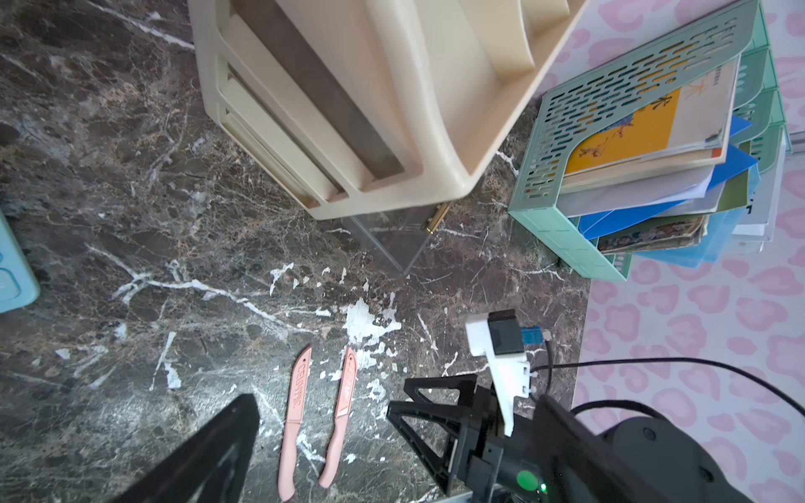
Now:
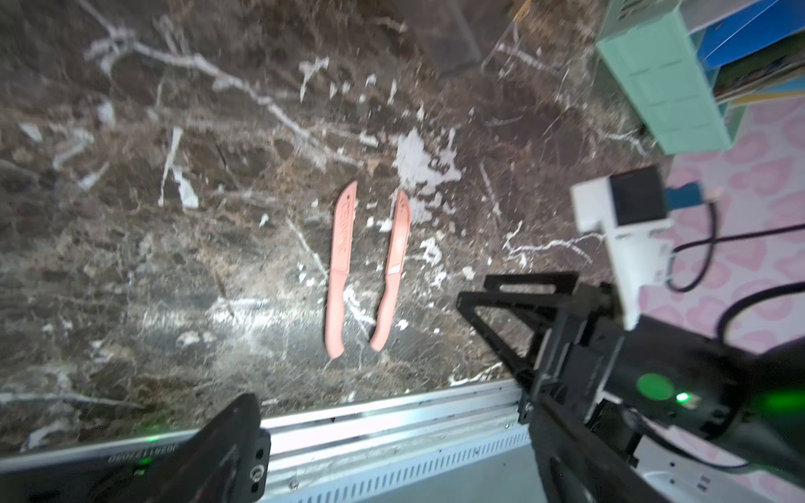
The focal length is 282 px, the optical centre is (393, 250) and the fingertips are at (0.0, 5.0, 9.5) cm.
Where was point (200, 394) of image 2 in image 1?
out of view
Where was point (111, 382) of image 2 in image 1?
out of view
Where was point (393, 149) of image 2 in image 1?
[343, 316]
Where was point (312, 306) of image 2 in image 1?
[269, 453]
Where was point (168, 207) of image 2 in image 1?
[156, 391]
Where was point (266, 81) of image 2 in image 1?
[244, 287]
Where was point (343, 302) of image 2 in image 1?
[296, 446]
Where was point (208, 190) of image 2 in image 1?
[190, 373]
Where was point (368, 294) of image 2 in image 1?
[319, 435]
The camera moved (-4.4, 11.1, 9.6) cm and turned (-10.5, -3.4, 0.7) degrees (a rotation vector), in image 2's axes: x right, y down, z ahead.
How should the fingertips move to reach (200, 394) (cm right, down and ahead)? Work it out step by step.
Match in image 1: out of view, so can't triangulate
Depth by eye ~ 25.2 cm
Right of the camera ~ -17.2 cm
Down from the camera ~ 12.0 cm
From the fingertips = (right, down, depth) - fingertips = (-17.2, 12.0, 25.2) - (0.0, 5.0, 9.5) = (-17.2, 7.0, 15.7) cm
Between the fingers? no
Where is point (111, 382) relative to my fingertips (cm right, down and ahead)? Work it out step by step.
Match in image 1: out of view, so can't triangulate
Depth by eye ~ 22.1 cm
Right of the camera ~ -22.1 cm
Down from the camera ~ 9.7 cm
From the fingertips = (right, down, depth) - fingertips = (-22.1, 9.7, 22.1) - (0.0, 5.0, 9.5) = (-22.1, 4.7, 12.6) cm
Between the fingers? no
